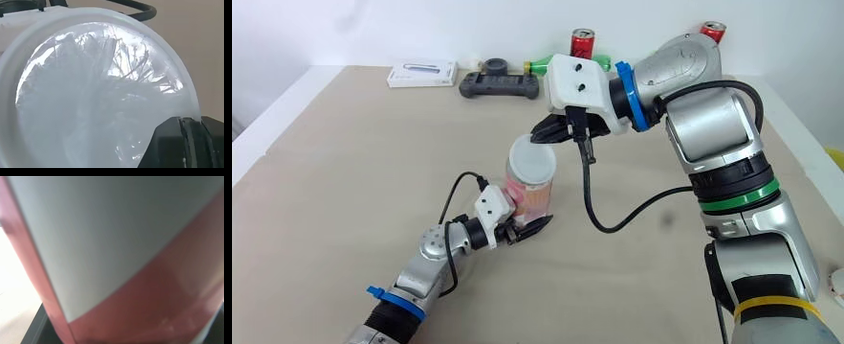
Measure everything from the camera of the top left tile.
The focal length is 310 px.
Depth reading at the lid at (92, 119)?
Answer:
4.3 inches.
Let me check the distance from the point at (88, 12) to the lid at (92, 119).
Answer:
1.4 inches.
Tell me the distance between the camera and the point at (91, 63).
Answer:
4.3 inches.
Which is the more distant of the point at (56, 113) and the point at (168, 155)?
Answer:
The point at (56, 113).
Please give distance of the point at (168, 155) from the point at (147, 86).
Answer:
1.7 inches.
